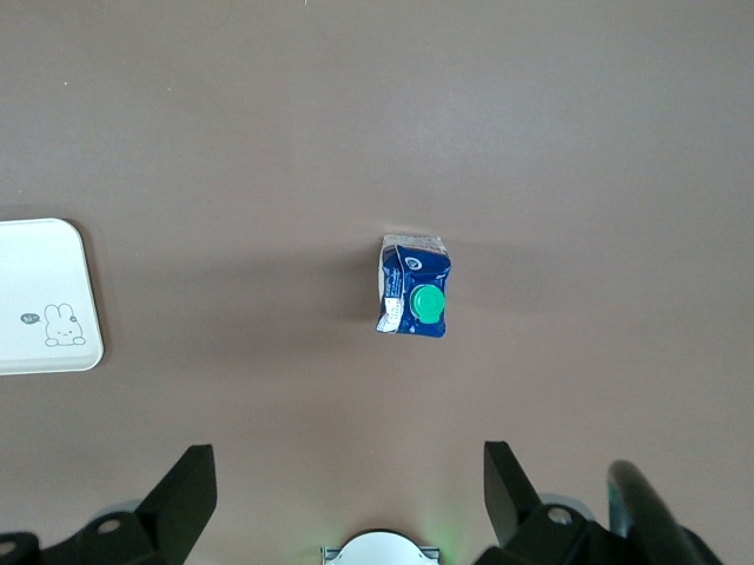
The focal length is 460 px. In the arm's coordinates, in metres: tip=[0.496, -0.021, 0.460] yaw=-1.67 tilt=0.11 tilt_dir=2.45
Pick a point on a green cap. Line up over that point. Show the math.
Green cap: pixel (428, 299)
Spot straight below the gripper: (382, 291)
Offset right in the picture ≈ 0.043 m
Offset up in the picture ≈ -0.008 m
Picture right, in the arm's axes = (cos(yaw), sin(yaw)) = (cos(-1.67), sin(-1.67)) = (-0.099, -0.995)
Picture up, in the arm's axes = (-sin(yaw), cos(yaw)) = (0.995, -0.099)
Move = offset right * picture right + offset up * picture up = 0.043 * (-0.099, -0.995) + (-0.008) * (0.995, -0.099) = (-0.012, -0.042) m
New position = tip + move = (0.496, -0.021) + (-0.012, -0.042) = (0.484, -0.063) m
Length of the move = sqrt((-0.012)^2 + (-0.042)^2) = 0.044 m
Lined up already (within 0.02 m)? 0.044 >= 0.02, so no
